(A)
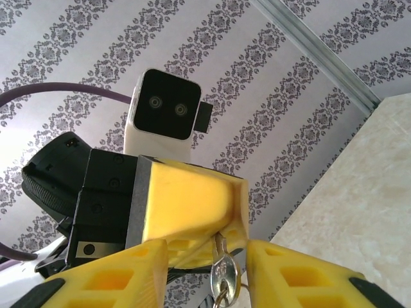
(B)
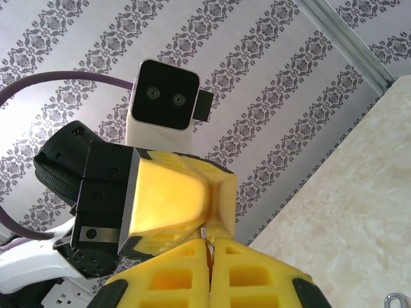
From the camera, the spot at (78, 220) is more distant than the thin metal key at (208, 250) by 8 cm.
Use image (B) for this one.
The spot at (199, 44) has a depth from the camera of 66 cm.
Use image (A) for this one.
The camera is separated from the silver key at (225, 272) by 9 cm.
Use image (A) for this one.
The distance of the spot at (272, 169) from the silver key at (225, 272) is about 67 cm.
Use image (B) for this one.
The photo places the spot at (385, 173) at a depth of 47 cm.
